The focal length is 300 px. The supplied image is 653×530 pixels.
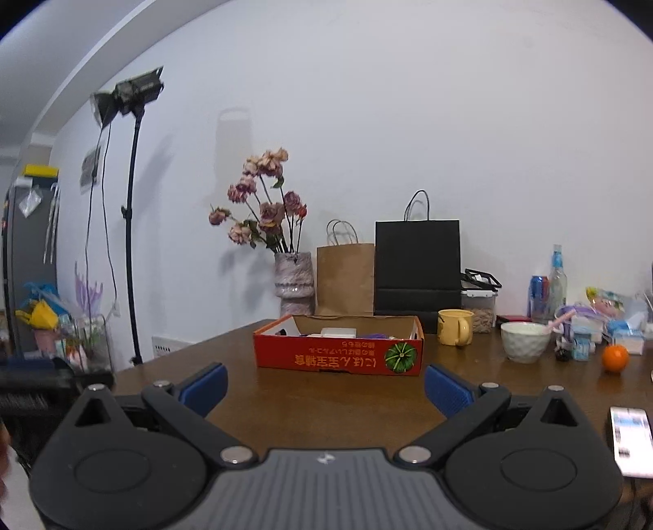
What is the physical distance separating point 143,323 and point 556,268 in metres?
1.898

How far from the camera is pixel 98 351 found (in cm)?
162.7

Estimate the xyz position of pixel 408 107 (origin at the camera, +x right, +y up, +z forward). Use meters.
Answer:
(0.282, 0.651, 0.889)

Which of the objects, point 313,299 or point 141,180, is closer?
point 313,299

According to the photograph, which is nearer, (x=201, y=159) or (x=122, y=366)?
(x=201, y=159)

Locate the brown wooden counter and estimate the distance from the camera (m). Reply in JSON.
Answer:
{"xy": [327, 404], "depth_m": 0.436}

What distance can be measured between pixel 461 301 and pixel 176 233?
4.096ft

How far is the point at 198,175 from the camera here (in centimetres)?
122.3

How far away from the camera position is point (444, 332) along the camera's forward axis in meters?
0.716

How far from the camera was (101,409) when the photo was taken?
2.54 inches

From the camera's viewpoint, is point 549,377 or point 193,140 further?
point 193,140

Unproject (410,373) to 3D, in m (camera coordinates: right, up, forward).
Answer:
(0.152, -0.145, 0.531)

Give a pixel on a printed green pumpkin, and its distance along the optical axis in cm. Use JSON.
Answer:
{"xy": [401, 356], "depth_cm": 53.0}

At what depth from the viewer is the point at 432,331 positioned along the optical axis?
0.839 m

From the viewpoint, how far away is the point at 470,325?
682 millimetres

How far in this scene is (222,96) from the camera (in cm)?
114.2

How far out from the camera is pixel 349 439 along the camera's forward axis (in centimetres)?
33.9

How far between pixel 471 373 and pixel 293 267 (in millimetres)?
640

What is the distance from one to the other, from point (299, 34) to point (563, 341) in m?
1.513
